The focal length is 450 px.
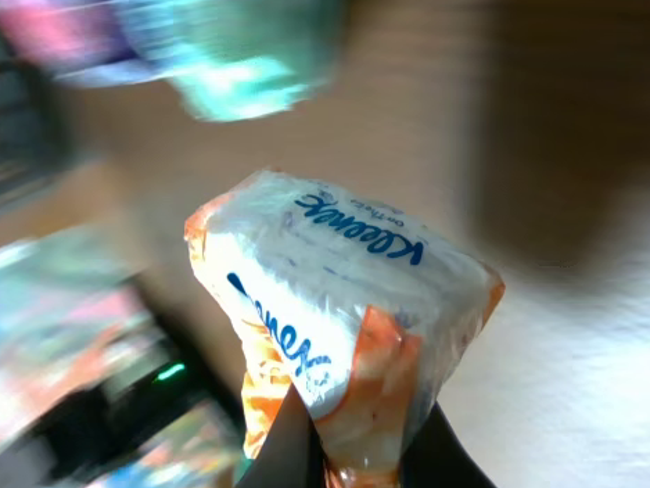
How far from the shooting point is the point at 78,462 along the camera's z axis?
0.444 m

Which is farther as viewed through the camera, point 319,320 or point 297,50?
point 297,50

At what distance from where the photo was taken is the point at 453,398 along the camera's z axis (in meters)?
0.169

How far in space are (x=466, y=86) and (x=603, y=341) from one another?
0.071 m

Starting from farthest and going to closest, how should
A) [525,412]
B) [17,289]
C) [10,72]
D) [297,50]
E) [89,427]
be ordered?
[17,289] → [89,427] → [10,72] → [525,412] → [297,50]

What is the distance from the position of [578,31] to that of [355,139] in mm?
77

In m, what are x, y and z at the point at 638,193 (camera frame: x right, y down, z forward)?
(0.063, -0.010, 0.086)

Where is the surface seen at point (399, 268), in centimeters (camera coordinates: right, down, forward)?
(1.2, 0.4, 7.3)

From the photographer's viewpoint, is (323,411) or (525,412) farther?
(525,412)

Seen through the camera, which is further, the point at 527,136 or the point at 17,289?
the point at 17,289

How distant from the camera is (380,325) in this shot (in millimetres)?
66

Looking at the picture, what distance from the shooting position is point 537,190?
0.341 feet

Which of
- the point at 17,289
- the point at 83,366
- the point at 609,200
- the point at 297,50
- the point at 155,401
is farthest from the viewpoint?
the point at 83,366

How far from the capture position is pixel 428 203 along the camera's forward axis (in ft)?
0.439

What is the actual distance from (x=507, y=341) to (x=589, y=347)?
0.026 m

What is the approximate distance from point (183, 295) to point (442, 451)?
0.446 m

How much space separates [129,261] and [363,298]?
2.127 feet

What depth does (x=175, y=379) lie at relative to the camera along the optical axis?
0.519 metres

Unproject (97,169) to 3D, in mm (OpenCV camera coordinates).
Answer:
(-266, -87, 539)

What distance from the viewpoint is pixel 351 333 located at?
0.067m

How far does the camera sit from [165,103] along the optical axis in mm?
272

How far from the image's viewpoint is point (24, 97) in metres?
0.453

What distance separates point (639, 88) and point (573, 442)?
10.2 centimetres
